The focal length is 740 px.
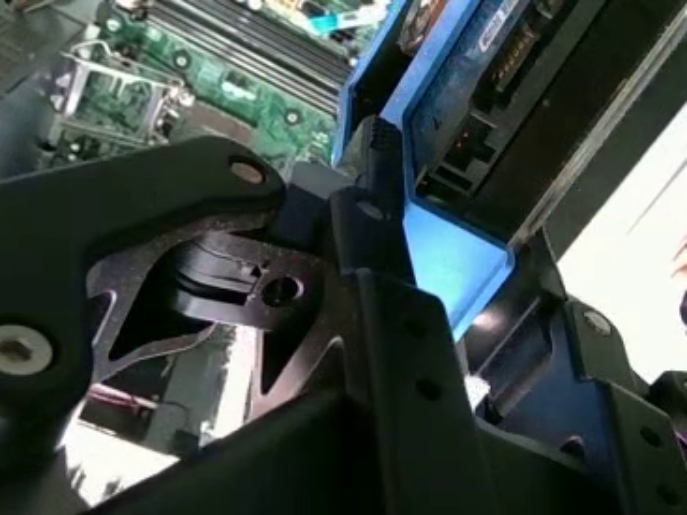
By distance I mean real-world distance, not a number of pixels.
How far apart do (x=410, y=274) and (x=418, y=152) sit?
4.8cm

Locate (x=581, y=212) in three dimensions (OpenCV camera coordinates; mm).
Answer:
(107, -20, 325)

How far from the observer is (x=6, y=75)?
0.370m

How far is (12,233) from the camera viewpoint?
8.0 cm

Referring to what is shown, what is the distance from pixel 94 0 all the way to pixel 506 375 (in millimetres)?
402

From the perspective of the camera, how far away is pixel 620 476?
0.085 m

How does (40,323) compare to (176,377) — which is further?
(176,377)

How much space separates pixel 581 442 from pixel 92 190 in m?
0.071

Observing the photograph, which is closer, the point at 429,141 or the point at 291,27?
the point at 429,141

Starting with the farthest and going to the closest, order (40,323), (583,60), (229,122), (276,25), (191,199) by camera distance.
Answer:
(229,122), (276,25), (583,60), (191,199), (40,323)

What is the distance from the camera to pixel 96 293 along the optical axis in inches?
3.43

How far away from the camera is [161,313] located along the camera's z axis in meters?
0.107

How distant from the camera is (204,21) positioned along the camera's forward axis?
438mm

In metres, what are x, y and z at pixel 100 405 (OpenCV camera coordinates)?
(-0.131, 0.080, 0.411)

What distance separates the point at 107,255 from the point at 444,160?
0.237 ft

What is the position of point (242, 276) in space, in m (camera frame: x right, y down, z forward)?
(-0.014, 0.003, 0.109)

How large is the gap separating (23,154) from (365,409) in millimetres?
429

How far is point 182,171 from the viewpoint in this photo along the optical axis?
0.102 meters

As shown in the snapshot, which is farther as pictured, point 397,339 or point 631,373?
point 631,373

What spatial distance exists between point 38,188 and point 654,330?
57.0 cm

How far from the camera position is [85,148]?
485mm

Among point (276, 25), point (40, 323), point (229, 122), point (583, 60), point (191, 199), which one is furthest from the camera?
point (229, 122)

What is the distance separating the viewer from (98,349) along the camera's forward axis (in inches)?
3.69
